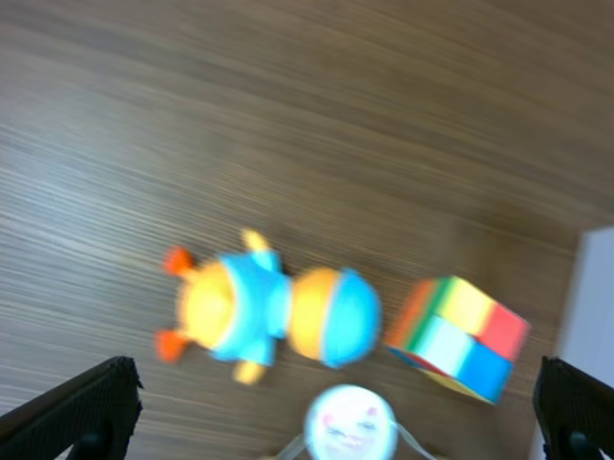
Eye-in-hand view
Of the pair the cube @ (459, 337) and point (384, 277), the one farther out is point (384, 277).
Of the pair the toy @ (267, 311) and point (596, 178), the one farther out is point (596, 178).
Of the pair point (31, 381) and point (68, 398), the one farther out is point (31, 381).
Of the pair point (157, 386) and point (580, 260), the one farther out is point (580, 260).
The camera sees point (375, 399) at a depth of 10 in.
